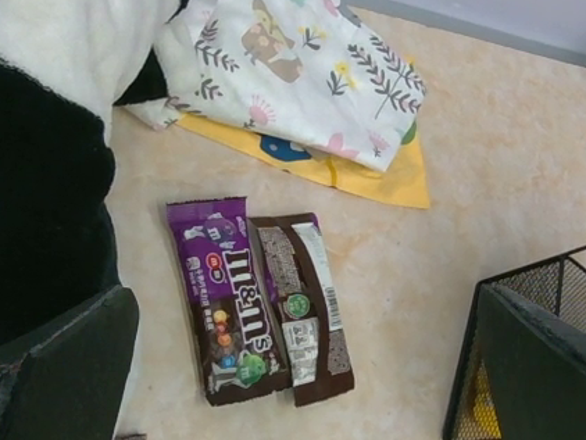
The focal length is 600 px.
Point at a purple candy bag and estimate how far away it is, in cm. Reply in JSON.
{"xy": [240, 346], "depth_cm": 39.9}
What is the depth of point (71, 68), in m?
0.24
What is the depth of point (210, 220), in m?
0.42
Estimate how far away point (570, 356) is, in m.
0.10
